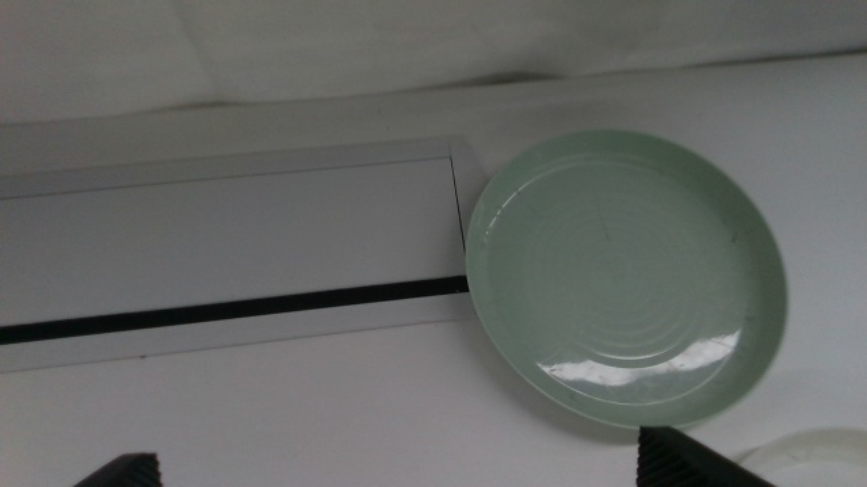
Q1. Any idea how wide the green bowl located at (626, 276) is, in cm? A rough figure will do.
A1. Just about 19 cm.

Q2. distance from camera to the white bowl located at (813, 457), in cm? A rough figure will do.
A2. It's roughly 33 cm from the lens.

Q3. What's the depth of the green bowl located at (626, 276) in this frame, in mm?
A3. Roughly 374 mm.

